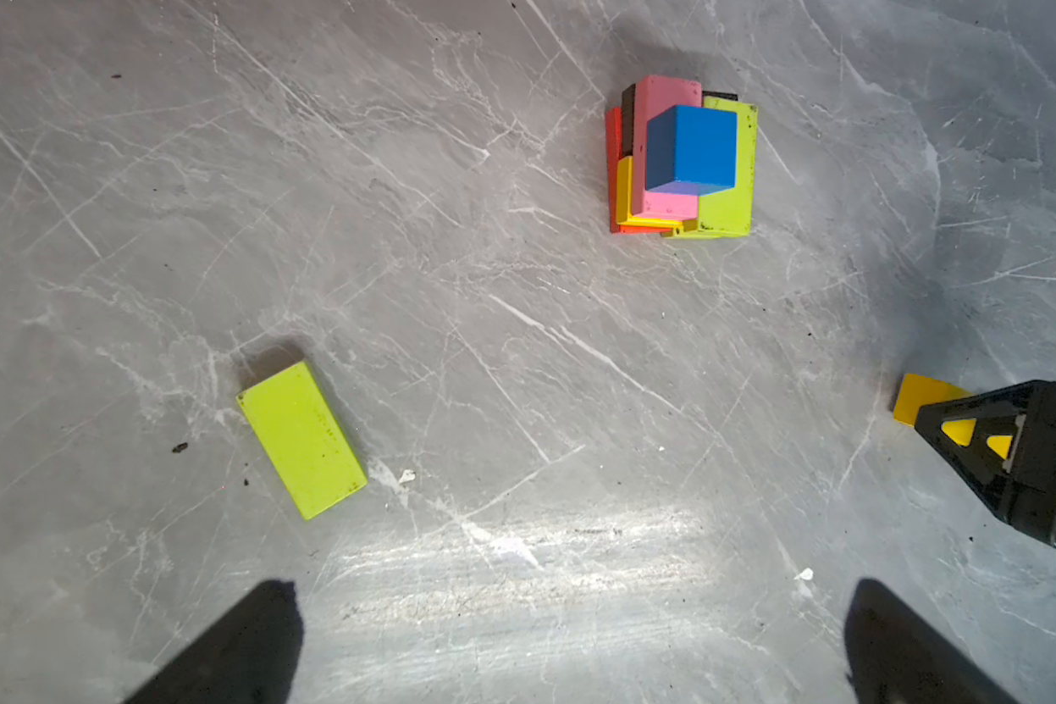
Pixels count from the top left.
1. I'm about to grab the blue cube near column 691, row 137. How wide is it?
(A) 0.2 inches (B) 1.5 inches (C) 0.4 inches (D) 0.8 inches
(B) 1.5 inches
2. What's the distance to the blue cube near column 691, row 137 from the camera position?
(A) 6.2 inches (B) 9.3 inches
(B) 9.3 inches
